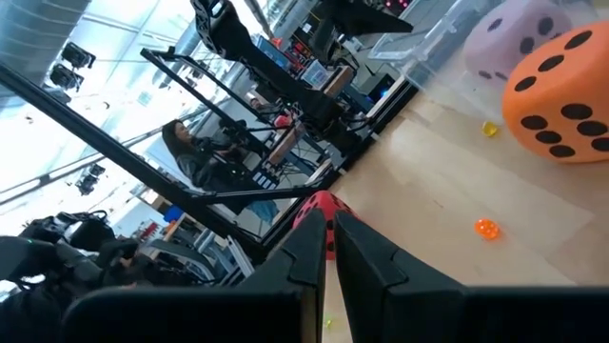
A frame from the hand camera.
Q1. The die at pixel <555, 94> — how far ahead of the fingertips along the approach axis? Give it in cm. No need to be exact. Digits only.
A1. 13

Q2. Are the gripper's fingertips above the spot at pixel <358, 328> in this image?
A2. yes

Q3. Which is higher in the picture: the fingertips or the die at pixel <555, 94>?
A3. the die at pixel <555, 94>

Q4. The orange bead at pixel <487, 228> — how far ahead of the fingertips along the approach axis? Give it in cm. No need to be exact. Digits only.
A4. 15

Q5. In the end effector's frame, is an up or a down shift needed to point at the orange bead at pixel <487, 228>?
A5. down

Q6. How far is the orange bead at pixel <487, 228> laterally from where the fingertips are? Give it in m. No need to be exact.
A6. 0.16 to the right

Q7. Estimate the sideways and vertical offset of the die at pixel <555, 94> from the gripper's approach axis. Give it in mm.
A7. 172 to the right and 29 up

